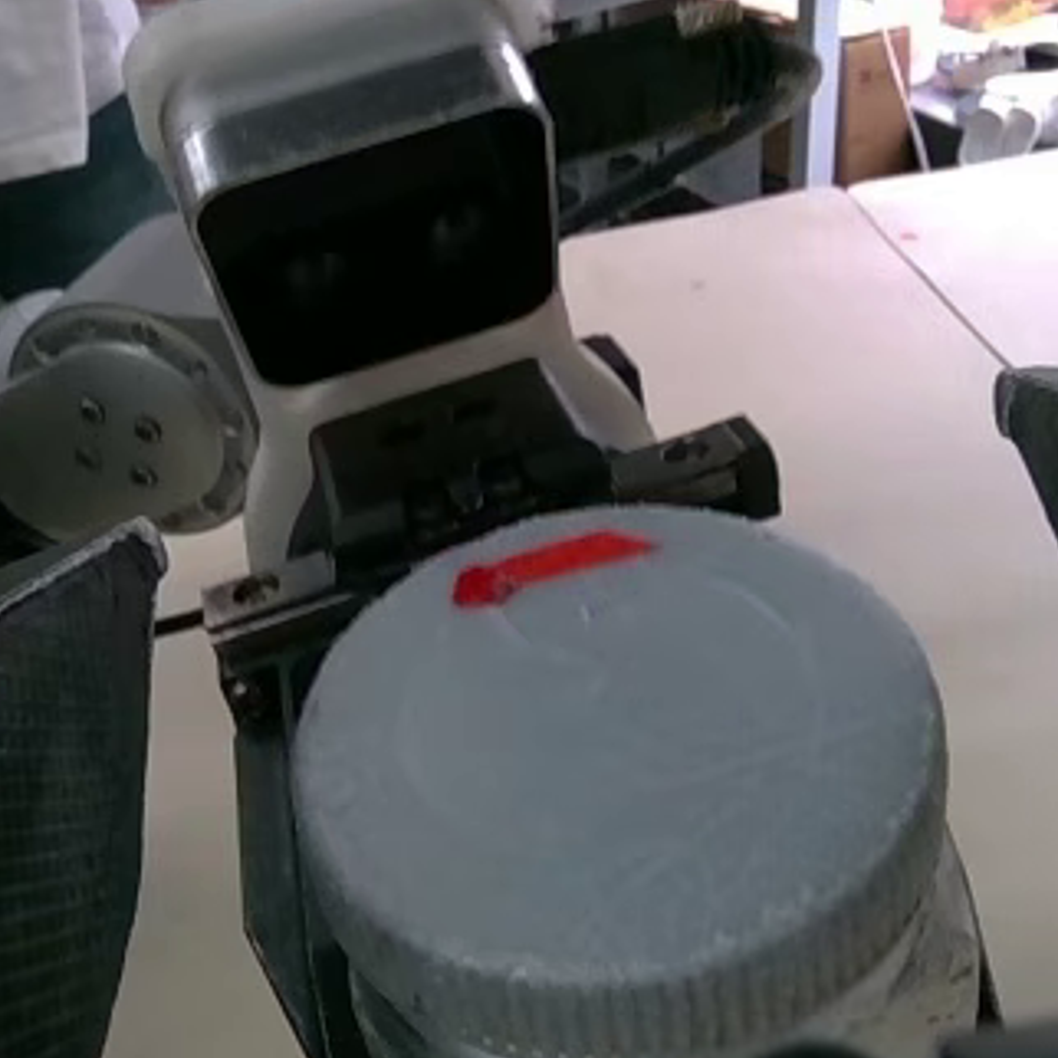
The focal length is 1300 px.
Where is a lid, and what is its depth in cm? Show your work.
Location: (622, 763)
Endpoints: (297, 788), (944, 788)
Size in the image = 944 − 297 = 647 px
Actual size ≈ 4.4 cm
Distance = focal length × actual size / size in the image = 1300 × 4.4 / 647 = 8.8 cm
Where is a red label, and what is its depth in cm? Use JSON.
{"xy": [491, 583], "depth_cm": 10.2}
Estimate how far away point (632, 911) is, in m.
0.071
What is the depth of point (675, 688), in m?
0.088
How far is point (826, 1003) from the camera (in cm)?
7.6
